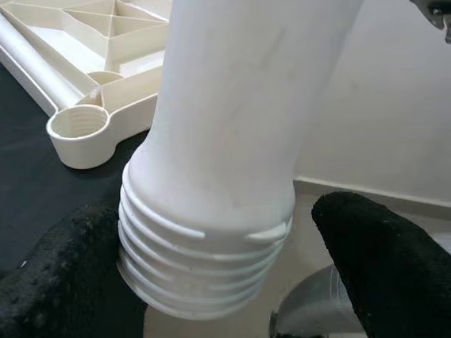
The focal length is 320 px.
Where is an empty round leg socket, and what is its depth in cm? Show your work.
Position in the image: (82, 130)
Edge pixels: (70, 107), (96, 166)
Size in the image = √((96 − 70)² + (166 − 107)²) = 64 px
Actual size ≈ 6.0 cm
Distance from the camera = focal length × actual size / size in the image = 320 × 6.0 / 64 = 30.0 cm
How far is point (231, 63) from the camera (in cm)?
6.1
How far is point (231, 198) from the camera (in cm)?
7.4
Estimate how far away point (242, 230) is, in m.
0.076
